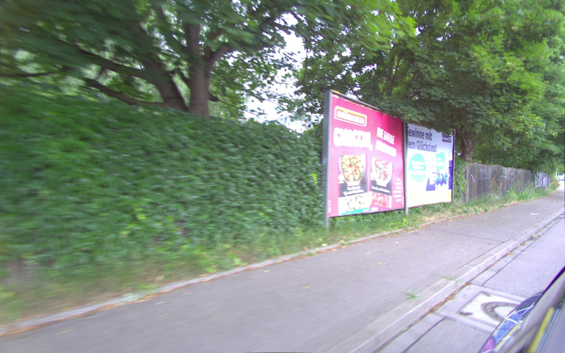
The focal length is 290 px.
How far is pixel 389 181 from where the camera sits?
8.10 metres

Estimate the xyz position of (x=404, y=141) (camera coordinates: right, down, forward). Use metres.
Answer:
(3.77, -0.92, 8.73)

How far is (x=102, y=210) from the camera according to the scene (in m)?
3.51

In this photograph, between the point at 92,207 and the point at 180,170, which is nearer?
the point at 92,207

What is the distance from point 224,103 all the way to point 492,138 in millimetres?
9651

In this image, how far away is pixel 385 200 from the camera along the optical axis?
25.8ft

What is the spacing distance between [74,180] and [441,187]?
1082 cm

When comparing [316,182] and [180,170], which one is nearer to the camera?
[180,170]

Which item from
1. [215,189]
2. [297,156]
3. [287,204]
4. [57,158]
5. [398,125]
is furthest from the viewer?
[398,125]

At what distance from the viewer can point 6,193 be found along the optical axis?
292 centimetres

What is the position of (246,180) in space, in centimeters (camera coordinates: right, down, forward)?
(-56, 12, 508)

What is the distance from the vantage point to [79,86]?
4.68 meters

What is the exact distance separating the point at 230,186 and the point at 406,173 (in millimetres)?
6049

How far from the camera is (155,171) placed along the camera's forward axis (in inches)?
155

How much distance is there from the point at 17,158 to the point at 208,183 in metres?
2.24

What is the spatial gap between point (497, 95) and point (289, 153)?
5219 millimetres

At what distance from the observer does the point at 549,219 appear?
9.50 metres

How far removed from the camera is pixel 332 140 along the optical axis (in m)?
6.34

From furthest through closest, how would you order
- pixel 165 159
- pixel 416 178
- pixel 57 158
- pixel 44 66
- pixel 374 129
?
pixel 416 178 > pixel 374 129 > pixel 165 159 > pixel 57 158 > pixel 44 66

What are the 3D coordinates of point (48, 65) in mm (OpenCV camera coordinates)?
(-2310, -1035, 2930)

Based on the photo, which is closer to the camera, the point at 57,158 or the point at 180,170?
the point at 57,158

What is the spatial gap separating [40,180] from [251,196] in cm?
280

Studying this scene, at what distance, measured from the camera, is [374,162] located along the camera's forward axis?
760 cm
